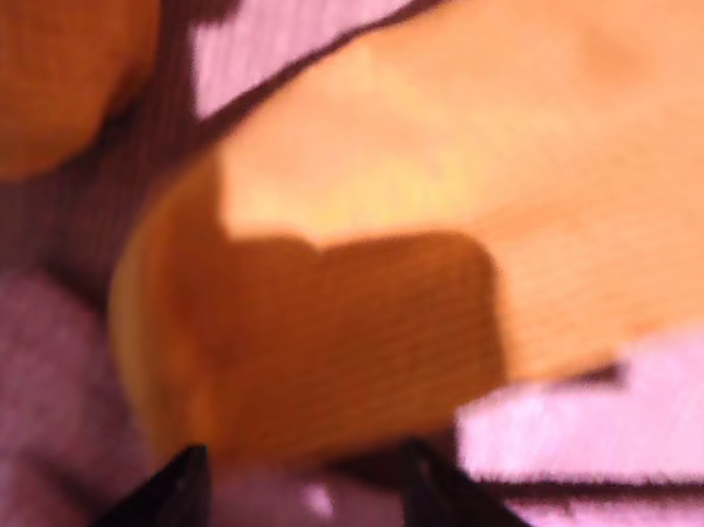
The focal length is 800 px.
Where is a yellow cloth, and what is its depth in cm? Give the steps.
Location: (549, 170)
Edges: (430, 11), (544, 377)
Apparent size = √((544 − 430)² + (377 − 11)²) = 383 px
Real size ≈ 8.0 cm
Distance = focal length × real size / apparent size = 800 × 8.0 / 383 = 16.7 cm
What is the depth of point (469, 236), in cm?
16.8
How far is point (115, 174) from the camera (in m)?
0.186
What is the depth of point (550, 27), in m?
0.152
